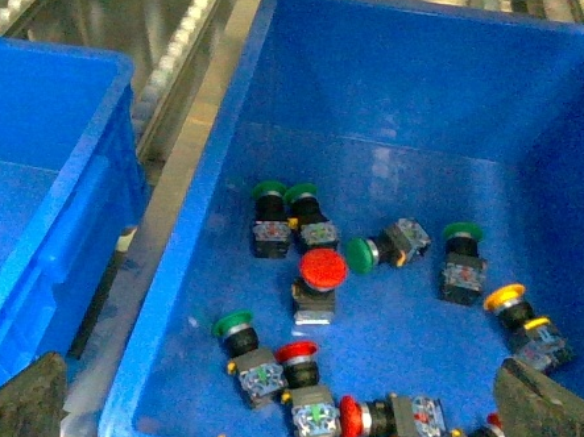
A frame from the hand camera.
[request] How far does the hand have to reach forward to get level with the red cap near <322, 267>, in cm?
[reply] Something like 30.8 centimetres.
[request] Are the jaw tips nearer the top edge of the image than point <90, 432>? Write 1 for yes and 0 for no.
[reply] 1.
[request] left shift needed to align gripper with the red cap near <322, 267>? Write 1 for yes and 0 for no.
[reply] 0
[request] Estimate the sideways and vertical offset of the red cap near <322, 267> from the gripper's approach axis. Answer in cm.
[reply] It's 7.1 centimetres to the right and 16.3 centimetres down in the gripper's frame.
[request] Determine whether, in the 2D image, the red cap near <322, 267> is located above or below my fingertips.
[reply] In the 2D image, the red cap near <322, 267> is above the fingertips.
